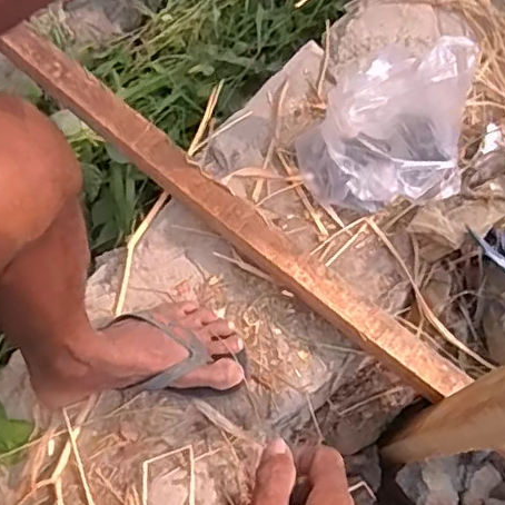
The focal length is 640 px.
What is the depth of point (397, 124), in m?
0.669
